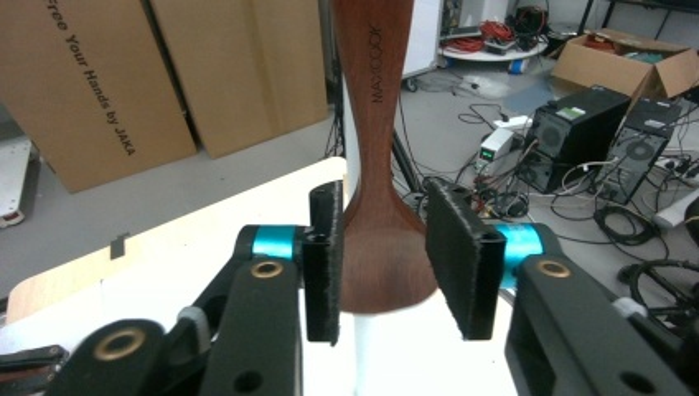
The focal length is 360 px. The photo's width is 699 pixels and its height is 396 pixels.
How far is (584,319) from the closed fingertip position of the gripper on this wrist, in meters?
0.064

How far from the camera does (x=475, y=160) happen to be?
67.51 inches

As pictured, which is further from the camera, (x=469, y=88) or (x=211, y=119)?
(x=469, y=88)

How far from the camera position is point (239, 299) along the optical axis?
0.200ft

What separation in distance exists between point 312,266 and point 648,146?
1621 millimetres

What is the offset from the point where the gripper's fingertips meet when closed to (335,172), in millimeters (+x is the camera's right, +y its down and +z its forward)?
(-36, -56, 597)

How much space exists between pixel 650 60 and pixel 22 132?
3.461 metres

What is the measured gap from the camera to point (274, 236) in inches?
3.22

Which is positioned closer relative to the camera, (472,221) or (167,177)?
(472,221)

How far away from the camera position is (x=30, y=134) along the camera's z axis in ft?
4.796

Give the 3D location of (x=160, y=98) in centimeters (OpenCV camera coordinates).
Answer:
(-87.1, -45.9, 165.0)

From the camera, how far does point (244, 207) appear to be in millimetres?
645

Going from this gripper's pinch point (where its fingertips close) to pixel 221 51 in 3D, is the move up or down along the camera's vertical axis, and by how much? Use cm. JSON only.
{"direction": "up", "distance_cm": 65.7}

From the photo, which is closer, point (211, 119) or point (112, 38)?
point (112, 38)

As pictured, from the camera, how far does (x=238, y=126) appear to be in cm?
183.5

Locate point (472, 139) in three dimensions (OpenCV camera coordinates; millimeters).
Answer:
(645, -304, 1874)

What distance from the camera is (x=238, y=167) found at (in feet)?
5.881

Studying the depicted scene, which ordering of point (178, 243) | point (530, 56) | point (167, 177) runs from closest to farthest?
point (178, 243)
point (167, 177)
point (530, 56)

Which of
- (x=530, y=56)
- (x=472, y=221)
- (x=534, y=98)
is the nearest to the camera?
(x=472, y=221)

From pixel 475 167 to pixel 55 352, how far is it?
1.611m

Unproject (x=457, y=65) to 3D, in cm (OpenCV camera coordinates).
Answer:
(78.6, -95.9, 259.2)

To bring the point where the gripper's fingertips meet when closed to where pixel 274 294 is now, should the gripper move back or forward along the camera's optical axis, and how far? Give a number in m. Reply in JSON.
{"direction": "back", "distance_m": 0.050}

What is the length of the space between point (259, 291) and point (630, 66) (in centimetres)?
235.9

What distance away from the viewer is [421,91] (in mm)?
2320

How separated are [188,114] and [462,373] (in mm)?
1829

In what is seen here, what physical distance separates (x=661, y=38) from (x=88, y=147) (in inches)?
123.07

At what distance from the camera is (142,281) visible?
1.692 feet
